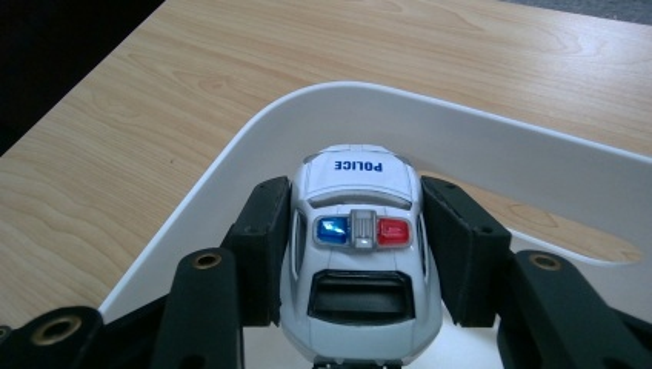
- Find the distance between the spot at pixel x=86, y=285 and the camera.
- 0.254 meters.
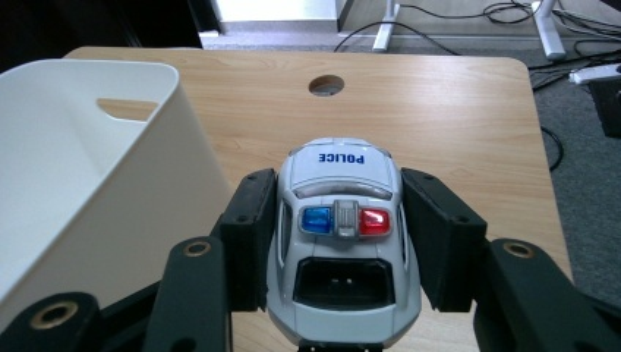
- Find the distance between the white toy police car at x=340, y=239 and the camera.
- 0.077 meters.
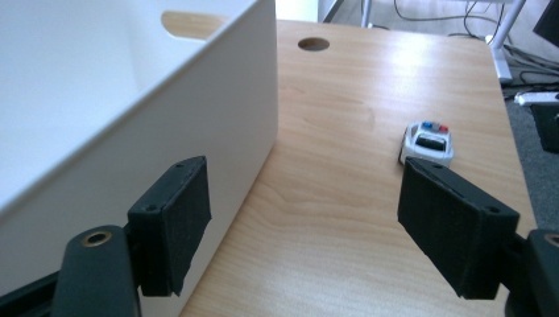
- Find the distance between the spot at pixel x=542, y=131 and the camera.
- 1.151 meters.
